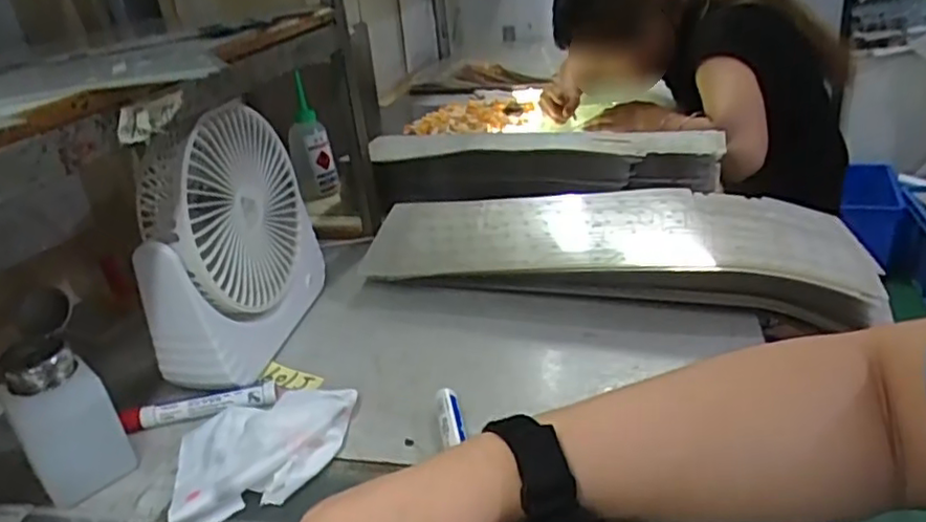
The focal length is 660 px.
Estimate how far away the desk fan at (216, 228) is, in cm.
54.4
